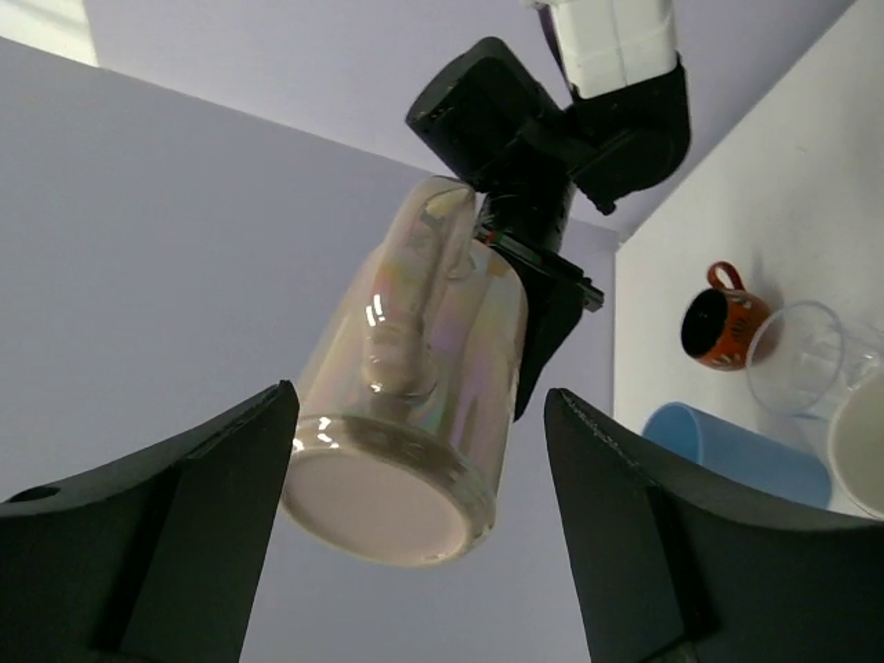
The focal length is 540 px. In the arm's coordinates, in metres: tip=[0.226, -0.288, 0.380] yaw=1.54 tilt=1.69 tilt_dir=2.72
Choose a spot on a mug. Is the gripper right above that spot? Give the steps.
Mug: pixel (416, 402)
Going straight down, the gripper lands: right of the image
Error right in the image ≈ -0.011 m
Error up in the image ≈ 0.016 m
Image right, in the arm's axes = (cos(yaw), sin(yaw)) = (cos(1.54), sin(1.54)) = (0.031, 1.000)
Image up, in the arm's axes = (-sin(yaw), cos(yaw)) = (-1.000, 0.031)
Move = error right · image right + error up · image up = -0.011 · (0.031, 1.000) + 0.016 · (-1.000, 0.031) = (-0.016, -0.011) m
Target = tip + move = (0.226, -0.288) + (-0.016, -0.011) = (0.210, -0.299) m
Length of the move = √((-0.016)² + (-0.011)²) = 0.019 m
Lined up (within 0.02 m)? 0.019 < 0.02, so yes
